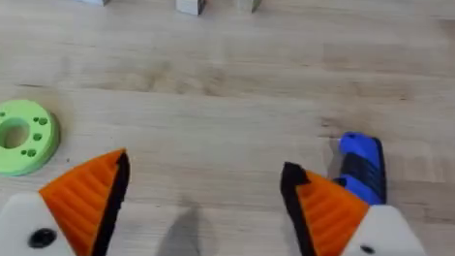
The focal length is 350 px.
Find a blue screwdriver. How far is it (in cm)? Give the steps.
Pixel: (362, 168)
Edge pixels: (339, 168), (384, 168)
Apparent span = 384 - 339 = 45 px
Actual span ≈ 4.4 cm
Depth = focal length * actual span / apparent span = 350 * 4.4 / 45 = 34.2 cm
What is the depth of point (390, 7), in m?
0.480
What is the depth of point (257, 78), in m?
0.441
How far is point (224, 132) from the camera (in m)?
0.415
